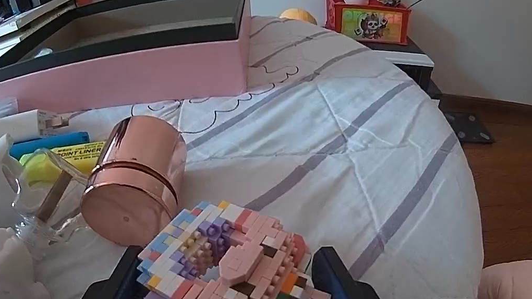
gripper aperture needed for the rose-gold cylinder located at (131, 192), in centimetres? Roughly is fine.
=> Probably around 4 centimetres.
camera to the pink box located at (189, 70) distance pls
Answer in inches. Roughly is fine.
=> Somewhere near 9 inches.
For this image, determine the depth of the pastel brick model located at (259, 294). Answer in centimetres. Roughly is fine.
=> 9 centimetres or so.
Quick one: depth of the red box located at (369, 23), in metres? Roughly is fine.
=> I'd estimate 1.07 metres.
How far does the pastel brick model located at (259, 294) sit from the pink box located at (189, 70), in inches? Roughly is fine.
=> That's roughly 8 inches.
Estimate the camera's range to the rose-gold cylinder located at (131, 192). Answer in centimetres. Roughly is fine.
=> It's about 13 centimetres away.
